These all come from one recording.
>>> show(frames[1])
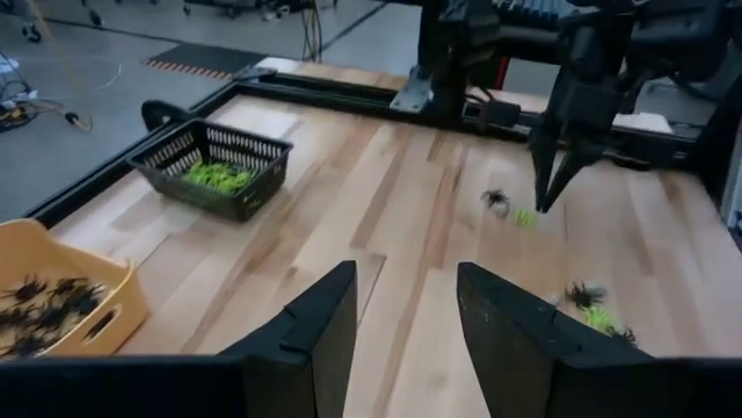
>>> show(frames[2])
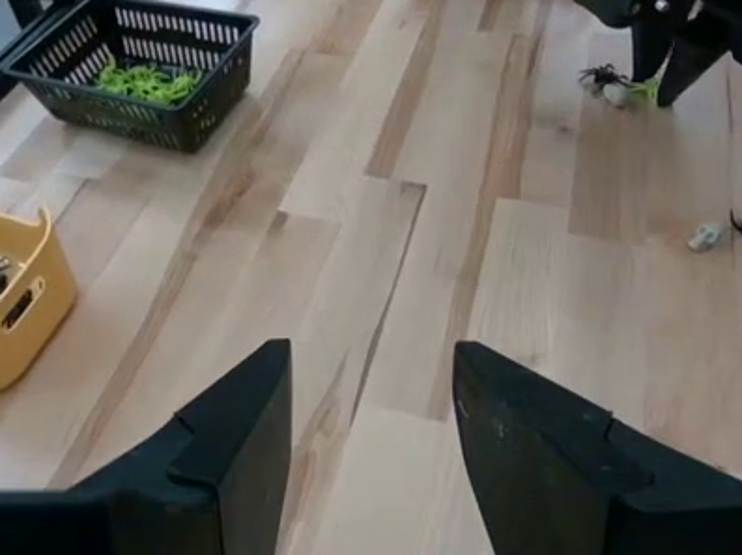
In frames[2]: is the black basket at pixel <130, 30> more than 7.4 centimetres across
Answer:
Yes.
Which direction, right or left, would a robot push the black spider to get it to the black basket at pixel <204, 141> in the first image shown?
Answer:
Left.
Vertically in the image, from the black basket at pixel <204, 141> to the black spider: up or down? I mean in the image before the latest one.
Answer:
Down.
